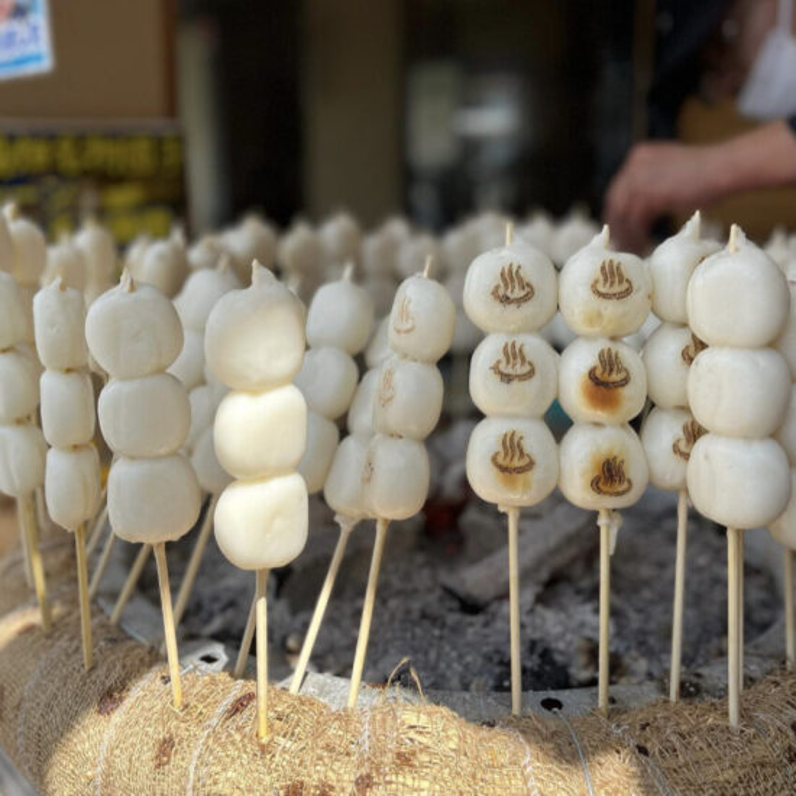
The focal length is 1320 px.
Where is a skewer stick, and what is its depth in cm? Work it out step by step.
Position in the image: (679, 595)
Endpoints: (673, 701), (683, 489)
Size in the image = sqrt((683 - 673)^2 + (701 - 489)^2) = 212 px
Physical size ≈ 10.2 cm
Distance = focal length * physical size / size in the image = 1320 * 10.2 / 212 = 63.5 cm
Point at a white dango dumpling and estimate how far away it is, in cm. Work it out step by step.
Position in the image: (256, 335)
Endpoints: (239, 388), (272, 274)
Size in the image = sqrt((272 - 239)^2 + (388 - 274)^2) = 119 px
Physical size ≈ 5.1 cm
Distance = focal length * physical size / size in the image = 1320 * 5.1 / 119 = 56.6 cm
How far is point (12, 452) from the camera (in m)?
0.657
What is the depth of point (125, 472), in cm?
58.9
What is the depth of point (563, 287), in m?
0.606
